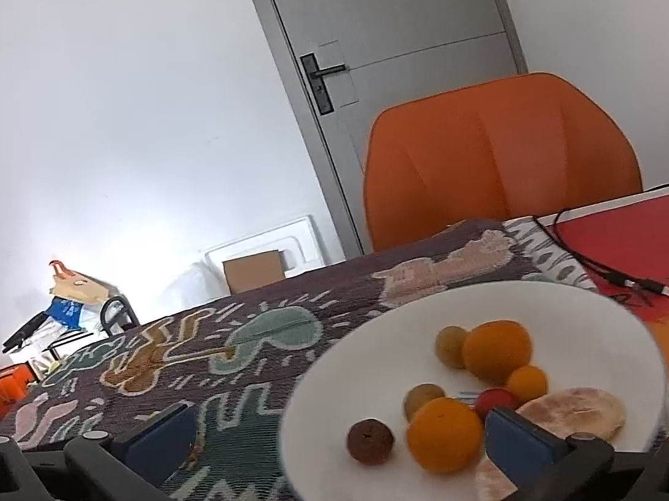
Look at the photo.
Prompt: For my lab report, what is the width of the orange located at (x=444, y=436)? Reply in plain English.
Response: Probably around 3.7 cm.

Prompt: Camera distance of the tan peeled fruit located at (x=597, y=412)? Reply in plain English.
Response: I'd estimate 18.8 cm.

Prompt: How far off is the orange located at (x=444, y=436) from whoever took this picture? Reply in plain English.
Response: Looks like 20.6 cm.

